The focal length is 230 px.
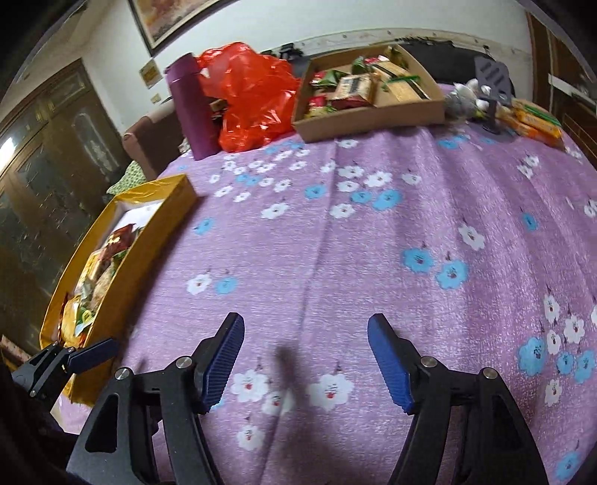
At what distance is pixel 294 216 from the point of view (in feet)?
0.686

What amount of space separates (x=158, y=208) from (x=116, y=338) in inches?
6.07

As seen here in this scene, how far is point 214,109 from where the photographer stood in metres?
0.418

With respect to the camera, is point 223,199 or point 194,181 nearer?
point 223,199

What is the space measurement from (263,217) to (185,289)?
0.102 metres

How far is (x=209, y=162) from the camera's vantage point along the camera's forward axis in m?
0.354

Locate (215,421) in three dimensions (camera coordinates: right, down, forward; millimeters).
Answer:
(-57, 106, 112)

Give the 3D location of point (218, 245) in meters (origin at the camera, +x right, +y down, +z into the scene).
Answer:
(-0.085, -0.011, 0.215)

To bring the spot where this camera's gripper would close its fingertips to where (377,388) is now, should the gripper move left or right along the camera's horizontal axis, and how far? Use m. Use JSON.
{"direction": "right", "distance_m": 0.039}

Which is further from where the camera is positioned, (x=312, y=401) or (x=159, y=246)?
(x=159, y=246)

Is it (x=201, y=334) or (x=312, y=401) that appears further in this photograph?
(x=201, y=334)

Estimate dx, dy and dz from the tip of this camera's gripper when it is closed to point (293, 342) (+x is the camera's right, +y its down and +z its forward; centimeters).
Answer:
(-0.8, 1.7, 0.8)

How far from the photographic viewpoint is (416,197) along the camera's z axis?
182 mm

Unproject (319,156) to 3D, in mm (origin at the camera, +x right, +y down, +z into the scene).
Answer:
(19, -123, 261)

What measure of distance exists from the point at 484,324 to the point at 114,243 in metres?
0.403

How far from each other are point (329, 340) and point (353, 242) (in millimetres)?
77

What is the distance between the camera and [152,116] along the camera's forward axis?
0.944 meters

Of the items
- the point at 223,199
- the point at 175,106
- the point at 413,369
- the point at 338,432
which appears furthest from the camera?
the point at 175,106

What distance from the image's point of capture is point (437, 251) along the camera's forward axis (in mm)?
144

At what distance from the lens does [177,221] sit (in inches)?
9.99

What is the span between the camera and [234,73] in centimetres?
27.3

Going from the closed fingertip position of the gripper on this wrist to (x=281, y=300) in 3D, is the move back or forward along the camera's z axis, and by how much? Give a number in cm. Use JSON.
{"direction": "forward", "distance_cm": 2.9}

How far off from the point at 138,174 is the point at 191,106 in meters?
1.606

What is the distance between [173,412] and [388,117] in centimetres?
31.7

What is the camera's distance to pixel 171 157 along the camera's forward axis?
3.799ft

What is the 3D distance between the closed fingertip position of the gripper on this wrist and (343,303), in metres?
0.029

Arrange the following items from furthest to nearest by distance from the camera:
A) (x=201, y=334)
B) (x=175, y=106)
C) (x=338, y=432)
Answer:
(x=175, y=106) → (x=201, y=334) → (x=338, y=432)
